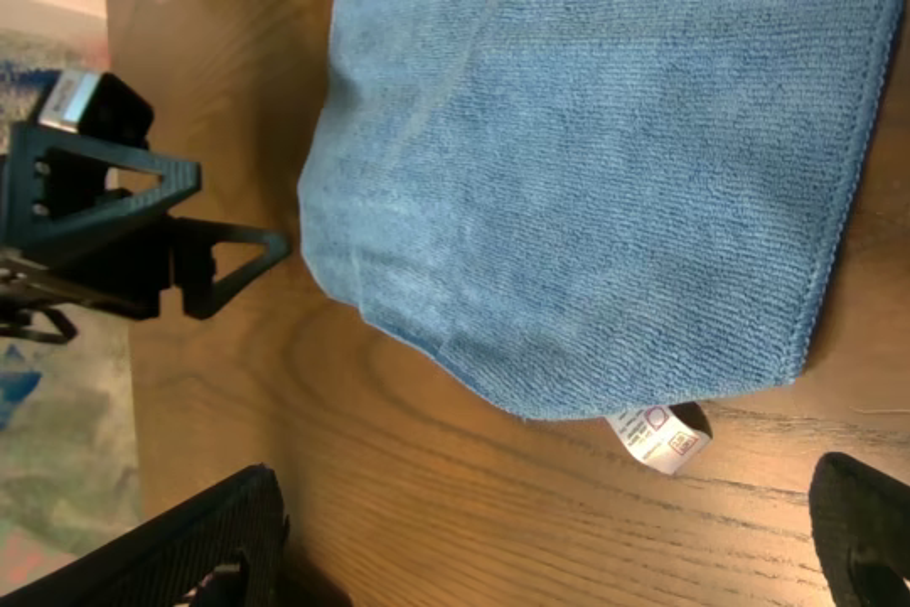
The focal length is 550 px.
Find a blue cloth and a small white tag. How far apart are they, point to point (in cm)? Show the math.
Blue cloth: pixel (578, 184), depth ≈ 20.0 cm
Small white tag: pixel (661, 440), depth ≈ 17.2 cm
Offset in the image plane ≈ 9.0 cm
Depth offset = 20.0 - 17.2 = 2.8 cm
Distance = √(offset in the image plane² + depth offset²) = √(9.0² + 2.8²) = 9.4 cm
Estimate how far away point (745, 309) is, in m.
0.155
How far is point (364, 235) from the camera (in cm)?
28.4
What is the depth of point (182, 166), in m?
0.252
